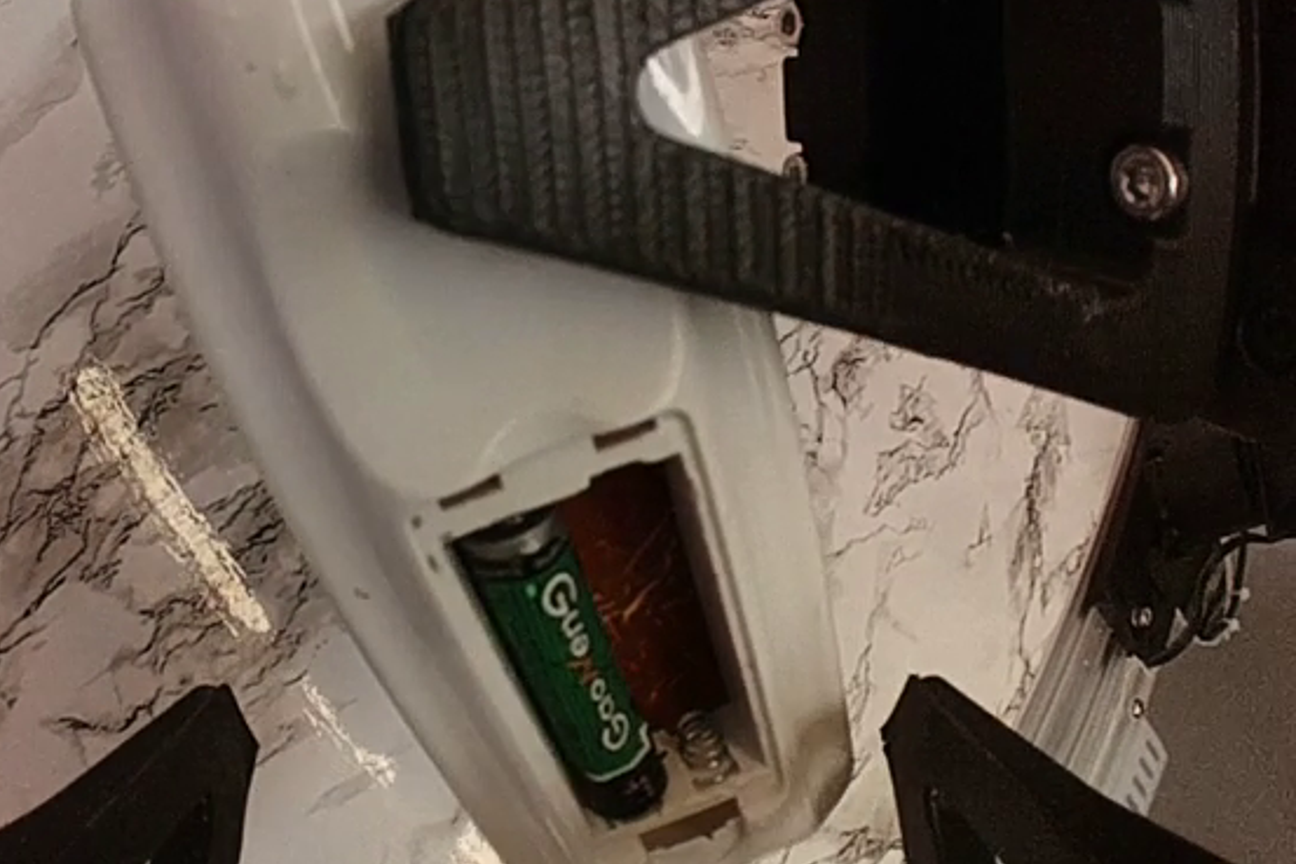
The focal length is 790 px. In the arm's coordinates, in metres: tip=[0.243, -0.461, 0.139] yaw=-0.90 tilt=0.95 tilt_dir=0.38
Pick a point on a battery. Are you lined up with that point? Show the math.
Battery: at (523, 563)
Where the gripper would land if lowered vertically: (569, 738)
Offset right in the image ≈ -0.017 m
Offset up in the image ≈ 0.017 m
Image right, in the arm's axes = (cos(yaw), sin(yaw)) = (cos(-0.90), sin(-0.90)) = (0.622, -0.783)
Image up, in the arm's axes = (-sin(yaw), cos(yaw)) = (0.783, 0.622)
Move = offset right × image right + offset up × image up = -0.017 × (0.622, -0.783) + 0.017 × (0.783, 0.622) = (0.003, 0.024) m
Target = tip + move = (0.243, -0.461) + (0.003, 0.024) = (0.246, -0.437) m
Length of the move = √(0.003² + 0.024²) = 0.024 m
Lined up (within 0.02 m)? 0.024 ≥ 0.02, so no
